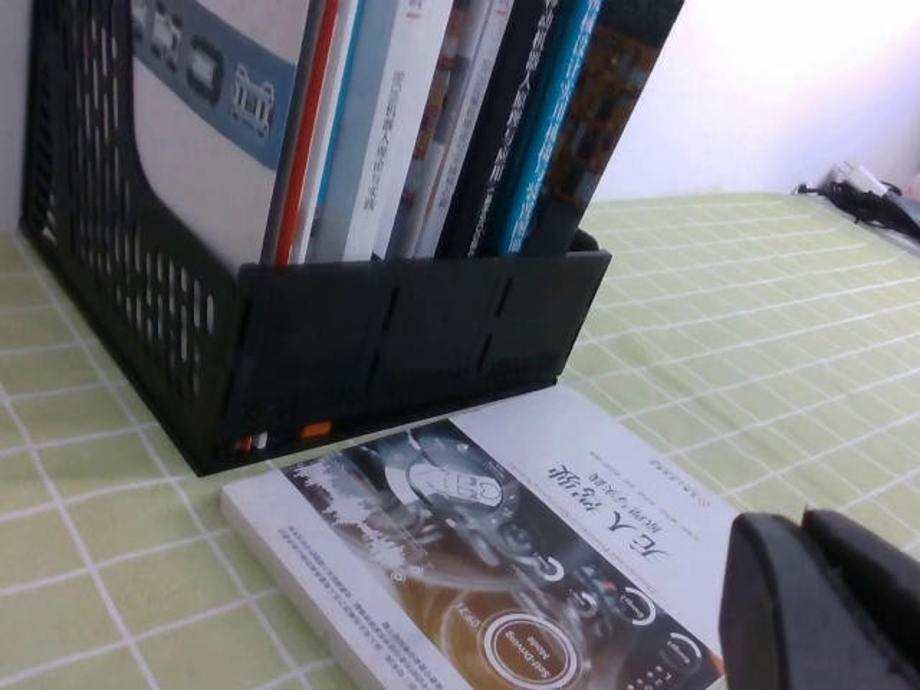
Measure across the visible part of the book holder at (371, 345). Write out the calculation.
Real size ≈ 31.9 cm
Edges: (24, 167), (486, 401)
Size in the image = √((486 - 24)² + (401 - 167)²) = 518 px
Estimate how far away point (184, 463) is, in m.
0.424
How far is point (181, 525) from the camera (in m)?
0.388
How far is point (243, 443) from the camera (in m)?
0.422
